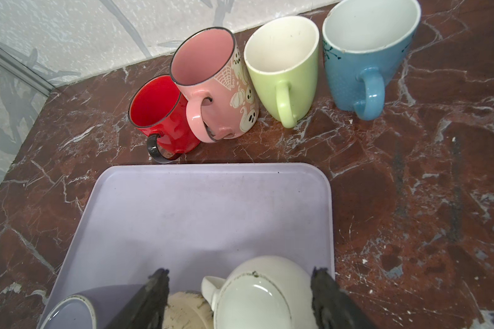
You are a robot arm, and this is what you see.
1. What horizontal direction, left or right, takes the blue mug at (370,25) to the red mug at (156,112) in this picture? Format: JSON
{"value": "left"}
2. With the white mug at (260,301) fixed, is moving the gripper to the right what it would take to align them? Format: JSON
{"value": true}
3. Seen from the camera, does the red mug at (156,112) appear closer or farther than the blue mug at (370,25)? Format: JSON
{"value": "farther"}
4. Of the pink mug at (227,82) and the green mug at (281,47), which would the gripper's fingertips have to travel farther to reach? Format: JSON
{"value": "green mug"}
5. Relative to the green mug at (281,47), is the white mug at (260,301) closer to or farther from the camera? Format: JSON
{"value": "closer"}
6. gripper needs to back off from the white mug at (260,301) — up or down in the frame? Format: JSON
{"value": "up"}
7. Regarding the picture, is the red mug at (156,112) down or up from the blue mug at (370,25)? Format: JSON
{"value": "down"}
